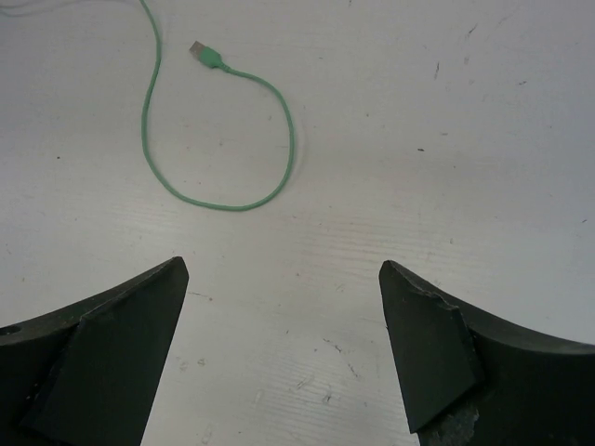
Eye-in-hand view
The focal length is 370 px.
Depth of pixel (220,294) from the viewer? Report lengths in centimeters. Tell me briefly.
From the viewpoint of this photo, pixel (220,294) is 28.6cm away.
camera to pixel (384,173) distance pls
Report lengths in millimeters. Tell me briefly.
Relative to the camera, pixel (384,173) sits at a depth of 279mm.
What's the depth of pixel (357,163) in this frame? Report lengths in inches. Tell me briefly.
Pixel (357,163) appears at a camera distance of 11.2in.
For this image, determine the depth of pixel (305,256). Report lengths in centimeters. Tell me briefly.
Pixel (305,256) has a depth from the camera of 27.8cm.
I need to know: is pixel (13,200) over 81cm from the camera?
No.
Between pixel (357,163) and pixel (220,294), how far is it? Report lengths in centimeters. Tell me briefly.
The real-world distance between pixel (220,294) and pixel (357,163) is approximately 14.8cm.
